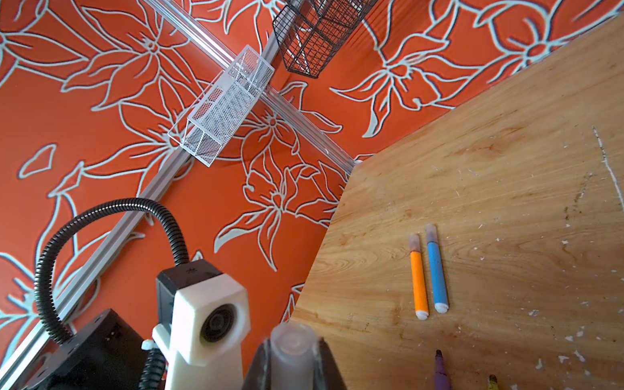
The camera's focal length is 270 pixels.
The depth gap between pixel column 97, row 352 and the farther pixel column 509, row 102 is 312 millimeters.
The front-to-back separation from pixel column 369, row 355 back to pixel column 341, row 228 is 303 millimeters.
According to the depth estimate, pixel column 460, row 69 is 570 millimeters from the camera.
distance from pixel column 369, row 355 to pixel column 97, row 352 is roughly 345 millimeters
